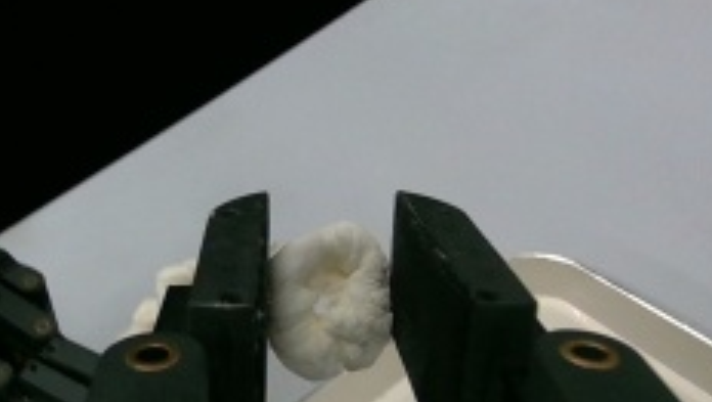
spatial distance pixel (x=81, y=372) to pixel (x=372, y=158) (inches): 9
depth to pixel (x=81, y=372) (inches): 8
distance camera to pixel (x=630, y=250) (inches): 11
pixel (x=357, y=400) z-depth (inches): 10
depth of pixel (x=108, y=320) (inches): 14
